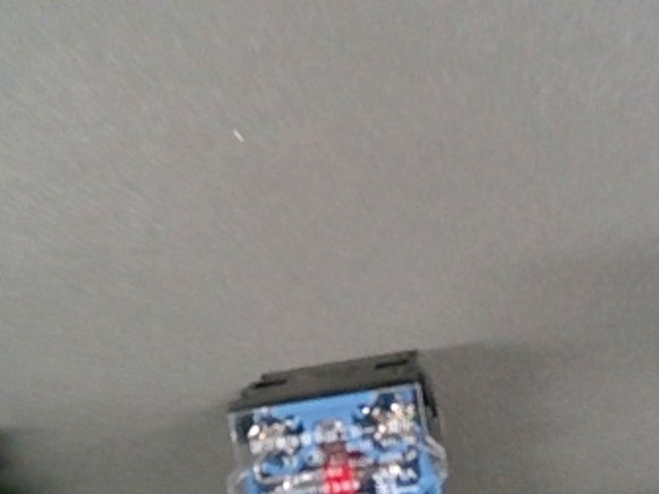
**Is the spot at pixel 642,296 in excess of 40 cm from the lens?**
no

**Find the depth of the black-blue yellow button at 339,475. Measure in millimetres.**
135 mm

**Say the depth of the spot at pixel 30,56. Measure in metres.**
0.182 m

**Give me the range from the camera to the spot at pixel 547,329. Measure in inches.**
6.7 in

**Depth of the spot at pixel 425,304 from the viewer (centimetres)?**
17.3 cm

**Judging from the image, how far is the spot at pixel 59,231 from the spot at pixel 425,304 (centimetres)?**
8.7 cm

